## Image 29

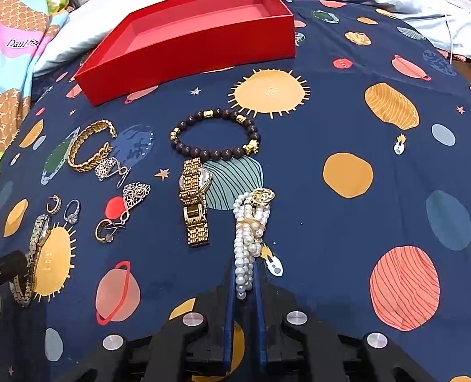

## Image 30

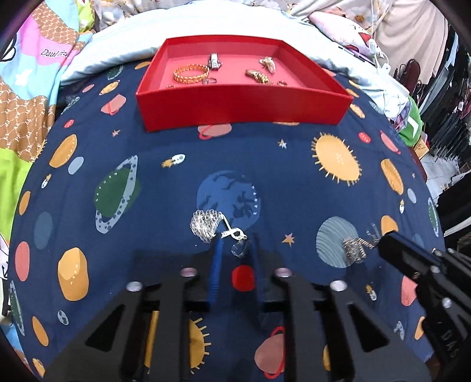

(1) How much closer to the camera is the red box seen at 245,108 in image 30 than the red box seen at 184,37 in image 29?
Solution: 4.6 cm
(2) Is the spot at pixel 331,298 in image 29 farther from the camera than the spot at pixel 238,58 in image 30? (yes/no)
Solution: no
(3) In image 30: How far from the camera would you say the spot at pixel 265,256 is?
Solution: 9.3 cm
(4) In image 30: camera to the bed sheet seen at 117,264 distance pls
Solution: 10.8 cm
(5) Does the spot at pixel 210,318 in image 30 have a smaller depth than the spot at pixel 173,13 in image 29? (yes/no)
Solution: yes
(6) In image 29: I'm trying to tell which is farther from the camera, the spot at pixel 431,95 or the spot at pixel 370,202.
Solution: the spot at pixel 431,95
